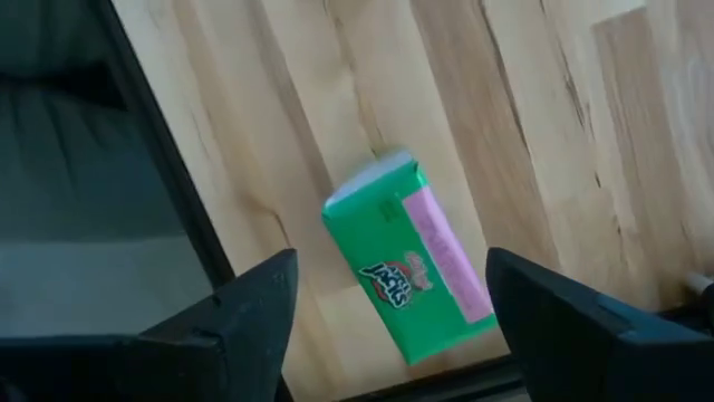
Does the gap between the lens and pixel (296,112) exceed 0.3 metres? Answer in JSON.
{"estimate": false}
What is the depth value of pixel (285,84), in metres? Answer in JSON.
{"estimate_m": 0.24}
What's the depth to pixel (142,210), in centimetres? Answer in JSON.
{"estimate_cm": 40}
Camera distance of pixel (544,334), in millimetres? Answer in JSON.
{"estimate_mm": 77}
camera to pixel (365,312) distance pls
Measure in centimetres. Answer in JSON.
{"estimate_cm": 27}
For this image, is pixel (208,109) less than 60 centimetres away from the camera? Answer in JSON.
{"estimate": true}
